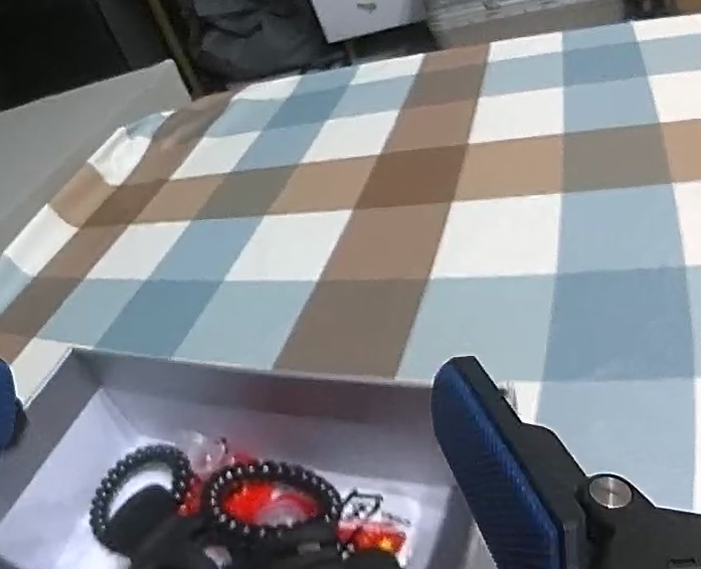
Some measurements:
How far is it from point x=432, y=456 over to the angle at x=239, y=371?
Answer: About 7.2 cm, straight-line.
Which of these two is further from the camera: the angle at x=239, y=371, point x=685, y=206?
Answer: That would be point x=685, y=206.
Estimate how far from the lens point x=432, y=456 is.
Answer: It's about 20.4 cm away.
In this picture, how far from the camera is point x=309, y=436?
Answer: Maybe 22.0 cm.
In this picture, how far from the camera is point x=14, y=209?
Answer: It's about 45.6 cm away.
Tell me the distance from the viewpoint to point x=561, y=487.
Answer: Roughly 8.4 cm from the viewpoint.
